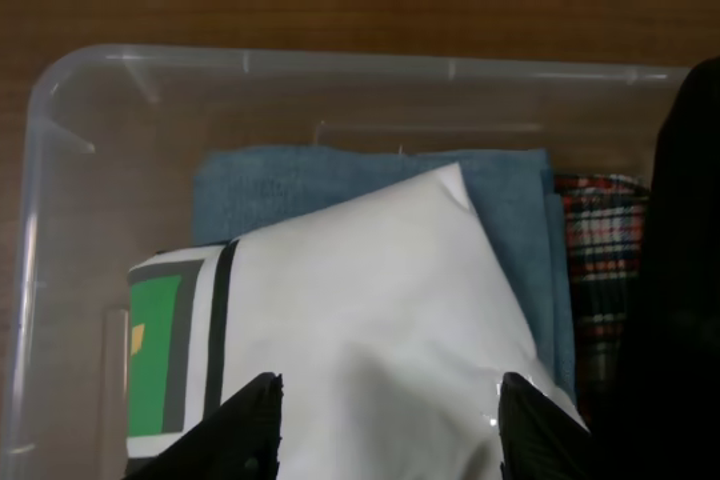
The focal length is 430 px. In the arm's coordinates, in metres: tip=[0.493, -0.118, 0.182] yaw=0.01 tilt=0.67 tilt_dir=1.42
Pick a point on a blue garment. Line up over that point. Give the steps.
Blue garment: at (302, 188)
Going straight down, the gripper lands at: (372, 372)
Gap right in the picture ≈ -0.028 m
Gap up in the picture ≈ 0.069 m
Picture right, in the arm's axes = (cos(yaw), sin(yaw)) = (cos(0.01), sin(0.01)) = (1.000, 0.010)
Picture up, in the arm's axes = (-sin(yaw), cos(yaw)) = (-0.010, 1.000)
Move = gap right × picture right + gap up × picture up = -0.028 × (1.000, 0.010) + 0.069 × (-0.010, 1.000) = (-0.029, 0.069) m
Goal = tip + move = (0.493, -0.118) + (-0.029, 0.069) = (0.464, -0.049) m
Length of the move = √((-0.029)² + 0.069²) = 0.075 m
Already lined up (within 0.02 m)? 0.075 ≥ 0.02, so no
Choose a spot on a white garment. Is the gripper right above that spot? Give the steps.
White garment: at (368, 294)
Going straight down, the gripper lands at: (372, 372)
Gap right in the picture ≈ -0.002 m
Gap up in the picture ≈ 0.026 m
Picture right, in the arm's axes = (cos(yaw), sin(yaw)) = (cos(0.01), sin(0.01)) = (1.000, 0.010)
Picture up, in the arm's axes = (-sin(yaw), cos(yaw)) = (-0.010, 1.000)
Move = gap right × picture right + gap up × picture up = -0.002 × (1.000, 0.010) + 0.026 × (-0.010, 1.000) = (-0.002, 0.026) m
Goal = tip + move = (0.493, -0.118) + (-0.002, 0.026) = (0.491, -0.092) m
Length of the move = √((-0.002)² + 0.026²) = 0.026 m
Lined up (within 0.02 m)? 0.026 ≥ 0.02, so no
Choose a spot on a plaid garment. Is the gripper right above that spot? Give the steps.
Plaid garment: at (600, 254)
Going straight down, the gripper lands at: (372, 372)
Gap right in the picture ≈ 0.130 m
Gap up in the picture ≈ 0.056 m
Picture right, in the arm's axes = (cos(yaw), sin(yaw)) = (cos(0.01), sin(0.01)) = (1.000, 0.010)
Picture up, in the arm's axes = (-sin(yaw), cos(yaw)) = (-0.010, 1.000)
Move = gap right × picture right + gap up × picture up = 0.130 × (1.000, 0.010) + 0.056 × (-0.010, 1.000) = (0.129, 0.057) m
Goal = tip + move = (0.493, -0.118) + (0.129, 0.057) = (0.622, -0.061) m
Length of the move = √(0.129² + 0.057²) = 0.141 m
Lined up (within 0.02 m)? 0.141 ≥ 0.02, so no
